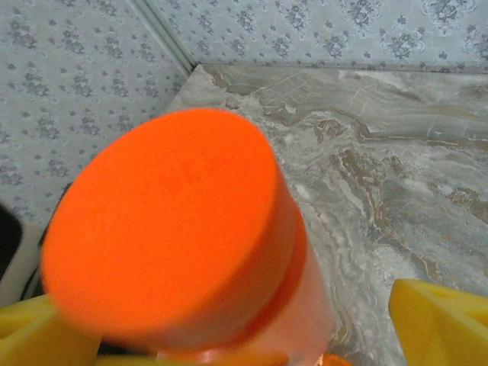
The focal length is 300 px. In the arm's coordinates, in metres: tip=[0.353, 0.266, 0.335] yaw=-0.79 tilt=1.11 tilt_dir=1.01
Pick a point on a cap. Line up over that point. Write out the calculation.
Cap: pixel (159, 229)
Where the gripper would land: (248, 296)
Gap right in the image ≈ 0.006 m, after correcting for the viewing angle (in raw pixels, the point is left of the landing spot)
Gap up in the image ≈ 0.000 m
Image right, in the arm's axes = (cos(yaw), sin(yaw)) = (cos(-0.79), sin(-0.79)) = (0.704, -0.710)
Image up, in the arm's axes = (-sin(yaw), cos(yaw)) = (0.710, 0.704)
Move = gap right × image right + gap up × image up = 0.006 × (0.704, -0.710) + 0.000 × (0.710, 0.704) = (0.004, -0.004) m
New position = tip + move = (0.353, 0.266) + (0.004, -0.004) = (0.357, 0.262) m
Length of the move = √(0.004² + (-0.004)²) = 0.006 m
Lined up before moving (within 0.02 m)? 0.006 < 0.02, so yes
